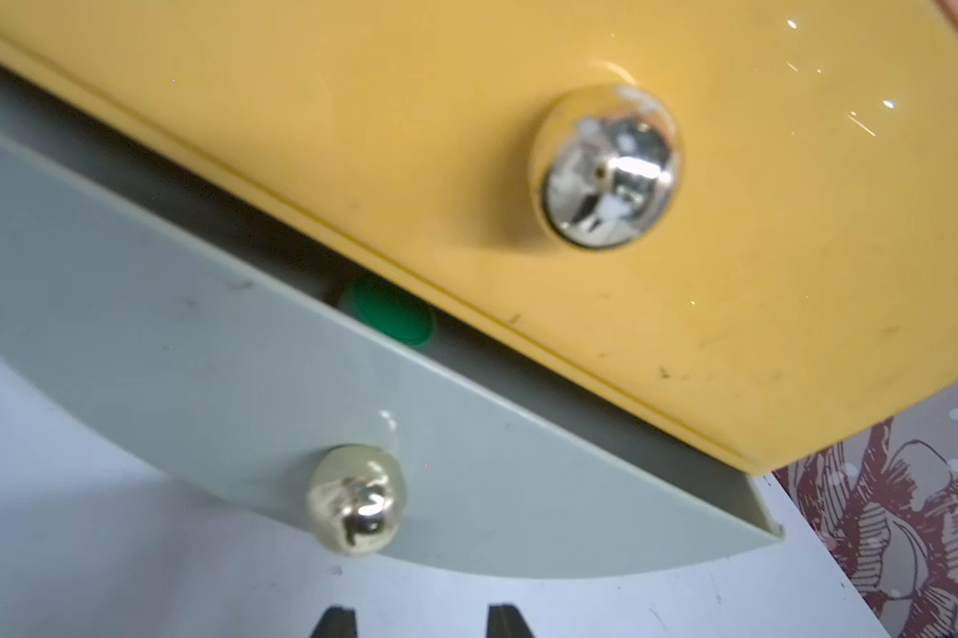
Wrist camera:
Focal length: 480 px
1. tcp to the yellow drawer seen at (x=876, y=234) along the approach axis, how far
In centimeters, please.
1.3 centimeters or so.
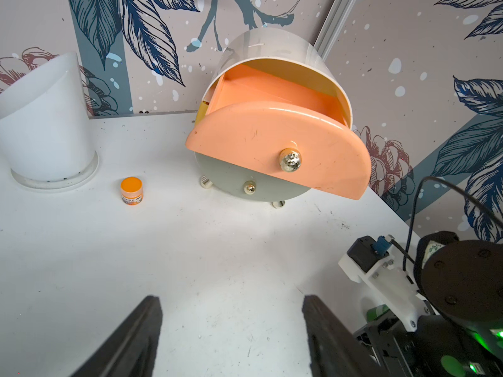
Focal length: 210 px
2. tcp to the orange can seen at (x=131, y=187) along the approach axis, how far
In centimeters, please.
24.3 centimeters or so.
